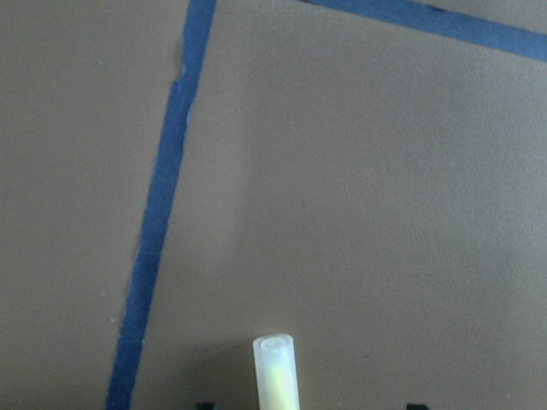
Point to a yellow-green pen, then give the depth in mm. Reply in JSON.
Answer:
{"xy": [273, 371], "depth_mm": 155}

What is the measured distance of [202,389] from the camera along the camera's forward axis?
161mm

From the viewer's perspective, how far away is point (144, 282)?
0.16 meters

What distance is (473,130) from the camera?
0.522 ft

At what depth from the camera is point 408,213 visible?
16.0cm

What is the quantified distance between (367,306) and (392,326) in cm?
1.4

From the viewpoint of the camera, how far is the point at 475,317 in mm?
164

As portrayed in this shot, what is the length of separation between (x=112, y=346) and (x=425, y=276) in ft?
0.42

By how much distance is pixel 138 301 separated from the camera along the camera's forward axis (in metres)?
0.16

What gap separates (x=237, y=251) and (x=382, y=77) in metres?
0.09

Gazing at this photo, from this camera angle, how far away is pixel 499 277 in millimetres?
163

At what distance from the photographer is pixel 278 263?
159 mm

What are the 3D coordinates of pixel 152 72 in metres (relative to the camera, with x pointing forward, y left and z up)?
(0.153, 0.047, 0.051)

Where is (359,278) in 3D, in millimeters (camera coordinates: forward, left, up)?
(161, -35, -31)

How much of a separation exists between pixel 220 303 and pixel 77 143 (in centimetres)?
8.4
